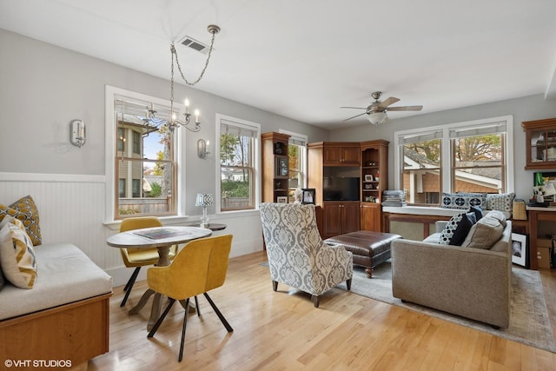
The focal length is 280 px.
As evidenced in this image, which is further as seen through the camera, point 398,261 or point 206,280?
point 398,261

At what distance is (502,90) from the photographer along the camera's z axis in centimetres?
432

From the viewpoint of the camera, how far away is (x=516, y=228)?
415cm

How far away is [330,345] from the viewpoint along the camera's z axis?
210 cm

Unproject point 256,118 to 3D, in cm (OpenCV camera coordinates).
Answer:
(-40, -127, 527)

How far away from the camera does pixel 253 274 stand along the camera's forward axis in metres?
3.78

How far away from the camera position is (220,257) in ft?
6.98

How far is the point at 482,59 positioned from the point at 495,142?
7.64 feet

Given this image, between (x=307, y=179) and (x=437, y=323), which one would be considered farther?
(x=307, y=179)

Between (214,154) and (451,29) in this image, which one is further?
(214,154)

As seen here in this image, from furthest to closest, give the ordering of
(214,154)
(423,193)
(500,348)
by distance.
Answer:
(423,193), (214,154), (500,348)

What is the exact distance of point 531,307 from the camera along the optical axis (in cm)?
273

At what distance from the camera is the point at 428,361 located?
191 cm

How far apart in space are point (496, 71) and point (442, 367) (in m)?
3.68

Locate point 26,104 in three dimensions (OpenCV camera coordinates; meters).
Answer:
(-2.56, -0.82, 2.82)

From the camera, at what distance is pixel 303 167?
649 cm

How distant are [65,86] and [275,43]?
236 cm

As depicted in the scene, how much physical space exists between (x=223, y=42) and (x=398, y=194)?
14.4 ft

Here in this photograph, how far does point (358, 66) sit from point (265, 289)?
296cm

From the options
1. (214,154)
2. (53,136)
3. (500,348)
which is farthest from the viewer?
(214,154)

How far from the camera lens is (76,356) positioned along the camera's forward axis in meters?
1.76

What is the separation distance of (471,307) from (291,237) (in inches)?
65.5

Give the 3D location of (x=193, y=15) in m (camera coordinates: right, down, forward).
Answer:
(-0.75, -1.51, 2.46)
